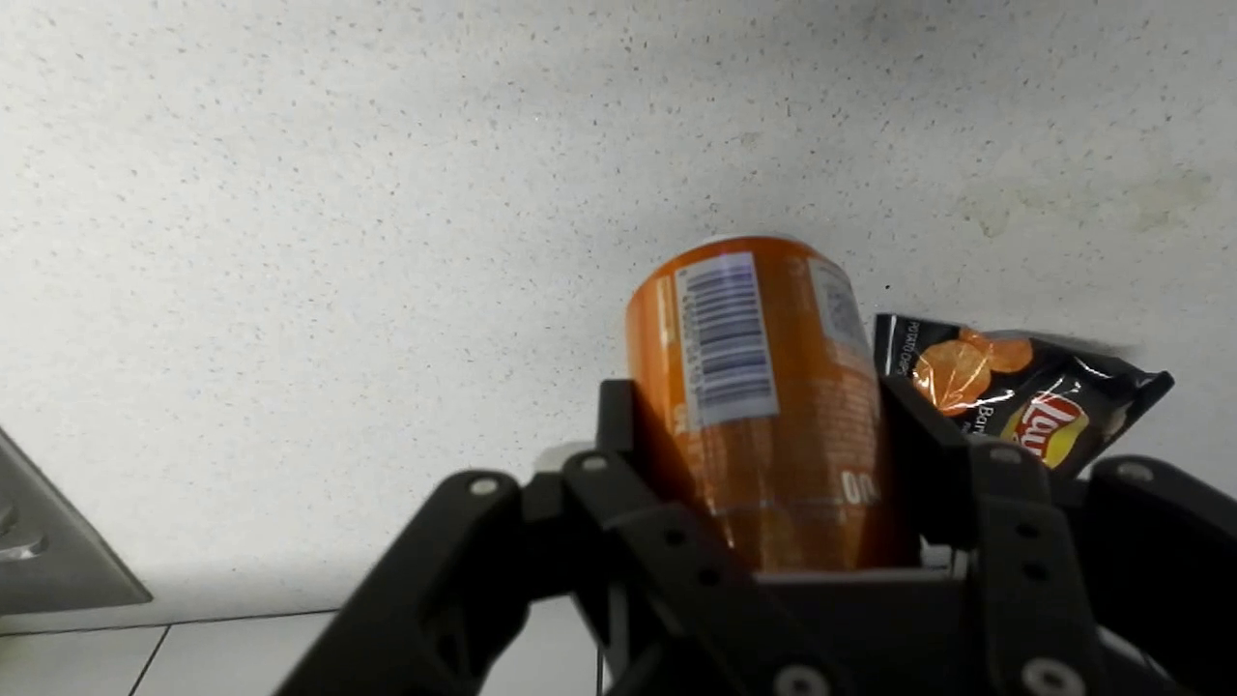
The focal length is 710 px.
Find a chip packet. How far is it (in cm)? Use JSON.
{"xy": [1032, 392], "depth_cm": 42.1}
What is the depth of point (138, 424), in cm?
50.0
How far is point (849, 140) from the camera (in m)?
0.371
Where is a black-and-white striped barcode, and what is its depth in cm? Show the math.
Location: (728, 368)
Edge pixels: (682, 346), (766, 332)
Size in the image = sqrt((766 - 682)^2 + (346 - 332)^2) = 85 px
Real size ≈ 1.7 cm
Depth = focal length * real size / size in the image = 710 * 1.7 / 85 = 14.2 cm
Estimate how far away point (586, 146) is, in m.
0.374
